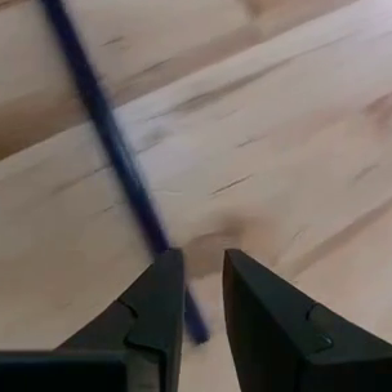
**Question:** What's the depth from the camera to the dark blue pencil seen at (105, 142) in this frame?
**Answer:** The camera sees the dark blue pencil seen at (105, 142) at a depth of 14.7 cm.

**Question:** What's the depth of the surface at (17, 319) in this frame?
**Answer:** The camera sees the surface at (17, 319) at a depth of 13.7 cm.

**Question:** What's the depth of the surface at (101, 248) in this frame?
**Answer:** The camera sees the surface at (101, 248) at a depth of 14.8 cm.

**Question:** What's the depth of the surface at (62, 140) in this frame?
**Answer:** The camera sees the surface at (62, 140) at a depth of 14.2 cm.

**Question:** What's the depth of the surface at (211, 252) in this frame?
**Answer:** The camera sees the surface at (211, 252) at a depth of 16.5 cm.

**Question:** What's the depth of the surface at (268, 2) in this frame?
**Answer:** The camera sees the surface at (268, 2) at a depth of 17.4 cm.

